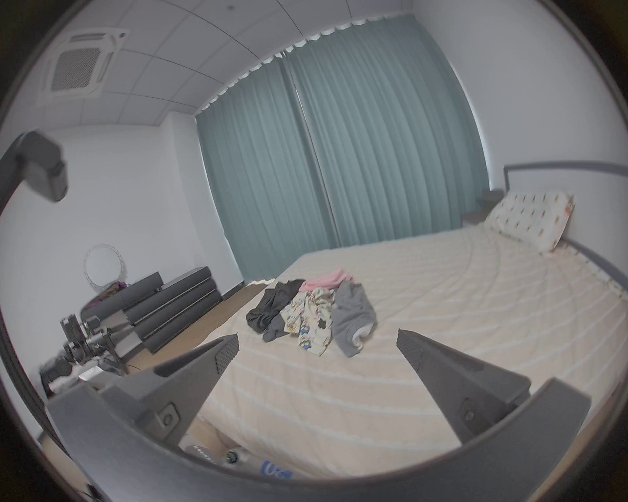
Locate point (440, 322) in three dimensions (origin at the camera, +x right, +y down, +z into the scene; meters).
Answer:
(0.391, 0.220, 0.423)

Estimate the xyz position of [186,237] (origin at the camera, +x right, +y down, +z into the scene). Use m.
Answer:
(-1.824, -0.199, 2.060)

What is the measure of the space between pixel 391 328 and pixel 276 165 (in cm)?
190.6

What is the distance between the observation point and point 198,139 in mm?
1981

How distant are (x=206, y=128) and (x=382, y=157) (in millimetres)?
2498

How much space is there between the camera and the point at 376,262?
3.389 ft

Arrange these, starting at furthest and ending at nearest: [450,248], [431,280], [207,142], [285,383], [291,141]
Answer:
[207,142], [291,141], [450,248], [431,280], [285,383]

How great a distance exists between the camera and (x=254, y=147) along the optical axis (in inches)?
70.14

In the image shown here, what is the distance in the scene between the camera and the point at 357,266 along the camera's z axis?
1060 millimetres

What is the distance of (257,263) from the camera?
2.376 meters

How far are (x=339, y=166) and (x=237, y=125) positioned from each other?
1.462 m

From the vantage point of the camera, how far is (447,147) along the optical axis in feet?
3.807

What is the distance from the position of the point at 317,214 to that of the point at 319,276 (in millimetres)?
914

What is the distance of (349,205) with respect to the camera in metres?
1.661

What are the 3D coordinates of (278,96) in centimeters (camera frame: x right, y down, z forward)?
(-40.4, -174.7, 147.4)

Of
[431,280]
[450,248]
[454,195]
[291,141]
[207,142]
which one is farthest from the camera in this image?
[207,142]

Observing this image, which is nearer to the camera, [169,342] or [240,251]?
[169,342]

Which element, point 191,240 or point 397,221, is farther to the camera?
point 191,240

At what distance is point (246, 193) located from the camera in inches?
80.63

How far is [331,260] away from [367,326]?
34.04 inches

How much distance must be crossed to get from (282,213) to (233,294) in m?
1.464

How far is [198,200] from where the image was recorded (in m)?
2.012
